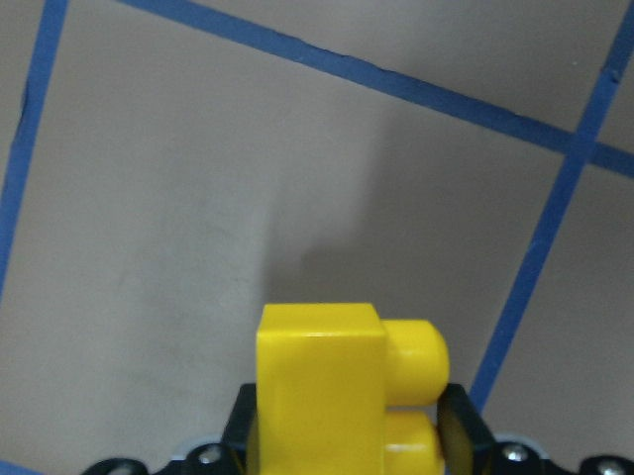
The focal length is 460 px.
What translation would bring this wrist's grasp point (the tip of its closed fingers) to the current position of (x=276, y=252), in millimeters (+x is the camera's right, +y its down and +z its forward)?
(-32, -51, 54)

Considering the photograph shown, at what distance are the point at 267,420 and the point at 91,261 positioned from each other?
5.18 inches

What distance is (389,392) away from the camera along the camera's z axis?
0.14 metres

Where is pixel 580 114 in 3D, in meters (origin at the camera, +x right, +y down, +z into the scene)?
(0.116, -0.056, 0.205)

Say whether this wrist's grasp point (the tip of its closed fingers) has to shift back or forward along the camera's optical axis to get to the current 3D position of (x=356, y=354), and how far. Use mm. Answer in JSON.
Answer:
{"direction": "back", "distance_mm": 32}

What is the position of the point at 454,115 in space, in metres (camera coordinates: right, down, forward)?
(0.060, -0.055, 0.205)

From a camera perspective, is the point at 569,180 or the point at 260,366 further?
the point at 569,180

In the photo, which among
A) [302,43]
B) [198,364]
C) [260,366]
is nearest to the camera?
[260,366]

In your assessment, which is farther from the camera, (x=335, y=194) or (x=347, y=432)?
(x=335, y=194)

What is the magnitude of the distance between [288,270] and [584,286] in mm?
139

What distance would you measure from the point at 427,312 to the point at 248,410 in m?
0.11

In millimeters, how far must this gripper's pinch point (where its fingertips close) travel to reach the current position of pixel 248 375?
79

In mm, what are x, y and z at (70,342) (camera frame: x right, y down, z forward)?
(-120, 50, 221)

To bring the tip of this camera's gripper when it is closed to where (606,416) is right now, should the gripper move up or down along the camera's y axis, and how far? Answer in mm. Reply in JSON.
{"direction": "down", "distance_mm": 29}

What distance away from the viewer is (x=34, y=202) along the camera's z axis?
21.2 cm

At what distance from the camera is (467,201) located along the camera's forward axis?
21.0cm

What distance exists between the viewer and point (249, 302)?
0.714 ft

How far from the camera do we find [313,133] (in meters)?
0.21

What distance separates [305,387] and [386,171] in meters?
0.11

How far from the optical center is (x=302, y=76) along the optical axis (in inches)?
8.01

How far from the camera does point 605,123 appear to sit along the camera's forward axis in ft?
0.67

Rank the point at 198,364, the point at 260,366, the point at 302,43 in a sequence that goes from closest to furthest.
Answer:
the point at 260,366
the point at 302,43
the point at 198,364

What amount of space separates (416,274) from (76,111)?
17.2 cm

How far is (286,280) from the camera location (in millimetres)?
216

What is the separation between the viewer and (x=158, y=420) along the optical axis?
226 millimetres

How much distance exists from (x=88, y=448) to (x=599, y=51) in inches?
11.98
